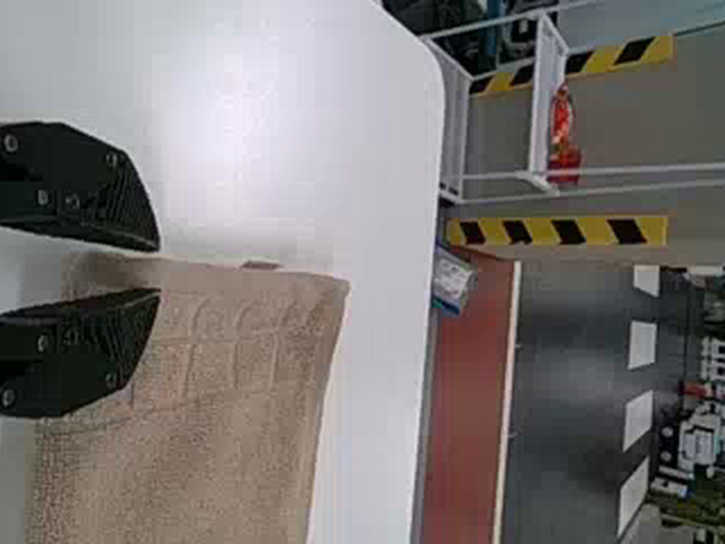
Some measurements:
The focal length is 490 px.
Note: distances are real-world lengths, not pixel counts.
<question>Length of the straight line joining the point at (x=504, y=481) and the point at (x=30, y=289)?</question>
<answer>3.05 m</answer>
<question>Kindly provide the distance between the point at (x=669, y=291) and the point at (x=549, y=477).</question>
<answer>5.79 m</answer>
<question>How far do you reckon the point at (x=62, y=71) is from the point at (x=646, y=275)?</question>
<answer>7.28 m</answer>
